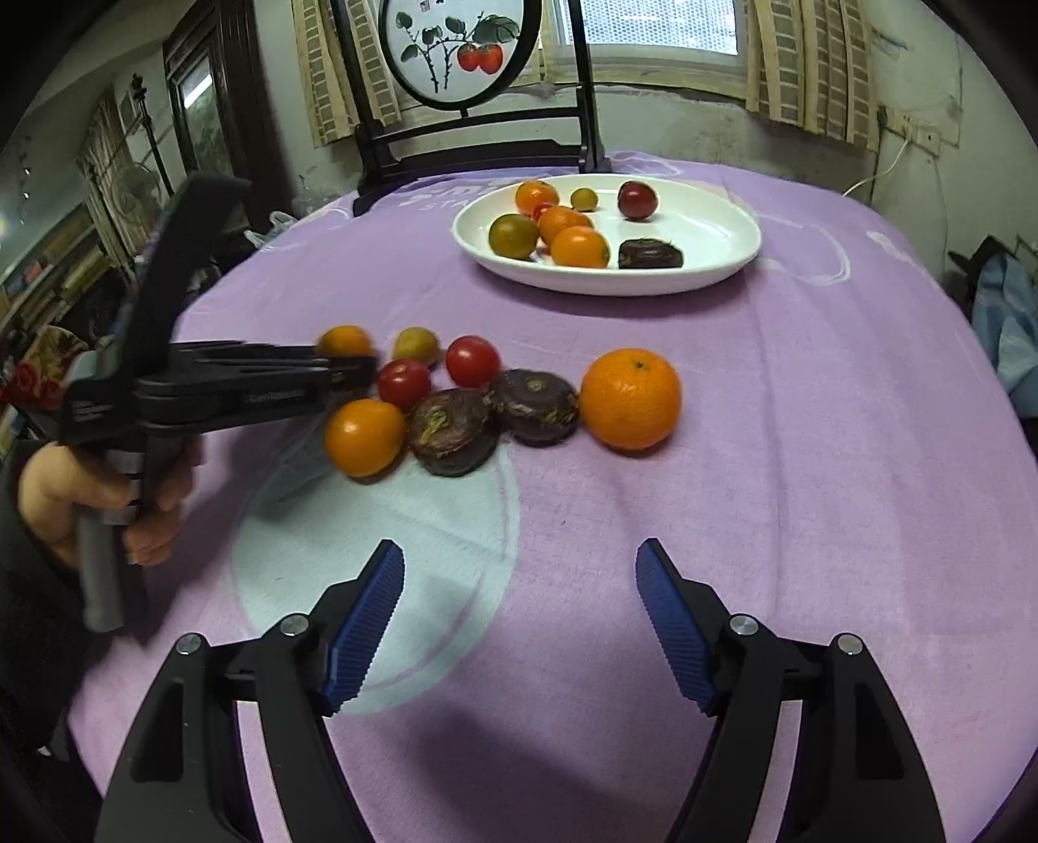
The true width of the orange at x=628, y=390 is 43 mm.
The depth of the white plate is 284 mm.
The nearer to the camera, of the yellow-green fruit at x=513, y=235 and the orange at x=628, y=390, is the orange.
